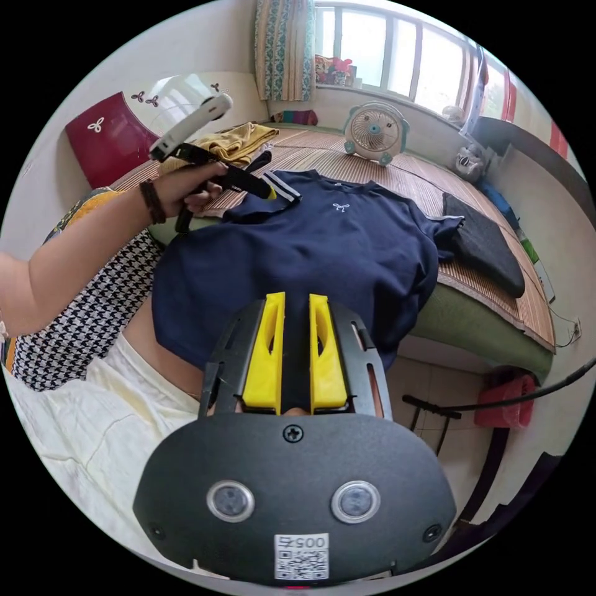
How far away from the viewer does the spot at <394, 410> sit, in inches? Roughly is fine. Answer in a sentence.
Along the camera's viewing axis, the spot at <394, 410> is 25 inches out.
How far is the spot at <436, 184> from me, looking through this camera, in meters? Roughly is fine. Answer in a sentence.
The distance between the lens and the spot at <436, 184> is 0.64 meters.
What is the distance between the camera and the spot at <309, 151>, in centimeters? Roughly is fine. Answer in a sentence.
The spot at <309, 151> sits 68 centimeters from the camera.
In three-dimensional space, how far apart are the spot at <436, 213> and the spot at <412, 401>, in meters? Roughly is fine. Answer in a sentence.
The estimated distance from the spot at <412, 401> to the spot at <436, 213> is 0.81 meters.
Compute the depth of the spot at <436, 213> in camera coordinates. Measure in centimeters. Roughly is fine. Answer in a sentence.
From where the picture was taken, the spot at <436, 213> is about 45 centimeters away.
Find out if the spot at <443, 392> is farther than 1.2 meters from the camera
Nope.
